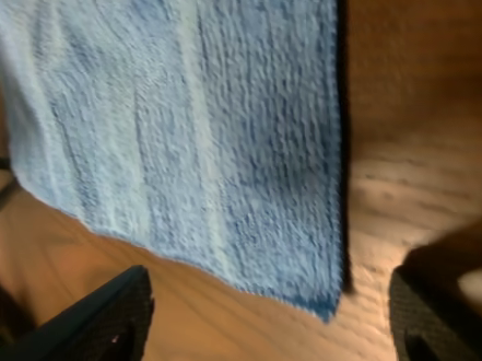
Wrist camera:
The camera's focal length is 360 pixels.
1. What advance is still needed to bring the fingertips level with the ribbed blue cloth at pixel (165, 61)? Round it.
6 centimetres.
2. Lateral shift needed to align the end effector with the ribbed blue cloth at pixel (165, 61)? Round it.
Left by 4 centimetres.
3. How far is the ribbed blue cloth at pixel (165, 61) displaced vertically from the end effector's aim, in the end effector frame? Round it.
Up by 5 centimetres.
